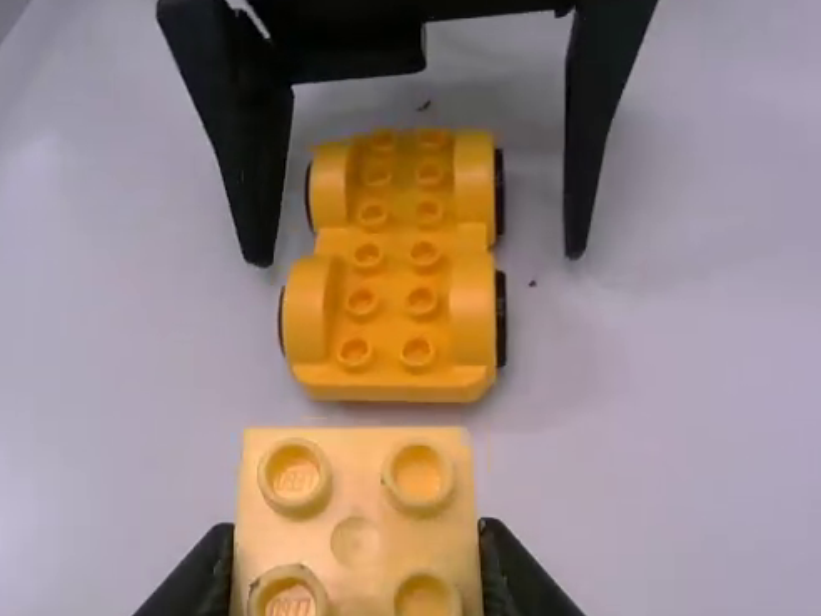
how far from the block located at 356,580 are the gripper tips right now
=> ~0.008 m
